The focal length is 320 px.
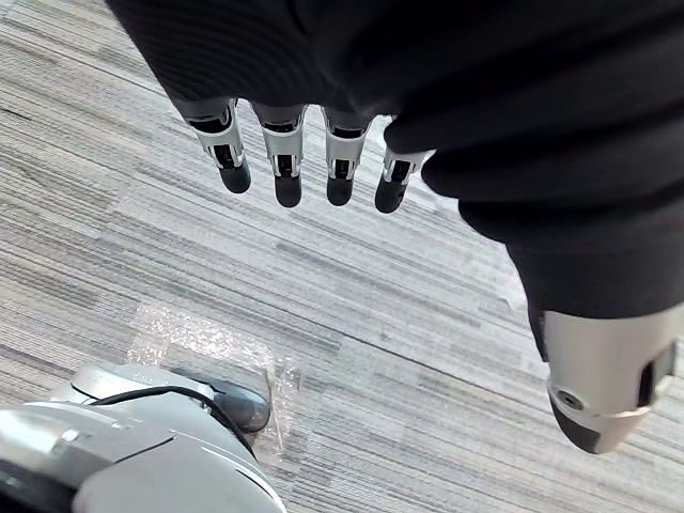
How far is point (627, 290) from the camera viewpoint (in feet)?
0.241

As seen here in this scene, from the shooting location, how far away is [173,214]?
574mm

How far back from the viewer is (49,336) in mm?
496

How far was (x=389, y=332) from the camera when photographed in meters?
0.597

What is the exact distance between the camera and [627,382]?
9.5 cm

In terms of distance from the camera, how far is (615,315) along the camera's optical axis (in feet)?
0.265

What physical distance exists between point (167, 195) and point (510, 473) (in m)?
0.796

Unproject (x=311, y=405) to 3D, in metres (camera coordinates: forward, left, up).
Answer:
(0.545, 0.067, -0.236)

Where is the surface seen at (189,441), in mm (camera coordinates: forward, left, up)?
(162, 81, -88)

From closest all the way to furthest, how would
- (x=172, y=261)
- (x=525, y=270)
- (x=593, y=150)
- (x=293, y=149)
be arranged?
(x=593, y=150), (x=525, y=270), (x=293, y=149), (x=172, y=261)

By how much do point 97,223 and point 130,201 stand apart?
6.4 cm

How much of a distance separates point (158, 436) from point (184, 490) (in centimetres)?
4.6

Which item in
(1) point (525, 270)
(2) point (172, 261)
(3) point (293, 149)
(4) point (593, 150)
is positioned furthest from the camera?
(2) point (172, 261)

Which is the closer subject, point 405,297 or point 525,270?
point 525,270

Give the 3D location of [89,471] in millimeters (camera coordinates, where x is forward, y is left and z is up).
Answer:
(109, 90, -71)

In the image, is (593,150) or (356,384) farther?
(356,384)

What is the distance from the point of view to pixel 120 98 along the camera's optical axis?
60.7 centimetres

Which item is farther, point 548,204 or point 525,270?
point 525,270

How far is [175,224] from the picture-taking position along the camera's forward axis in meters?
0.571

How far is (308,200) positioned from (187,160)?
0.768 ft

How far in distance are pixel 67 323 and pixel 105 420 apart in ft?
1.621

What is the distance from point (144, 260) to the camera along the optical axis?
0.548 metres

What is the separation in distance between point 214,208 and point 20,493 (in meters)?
0.547
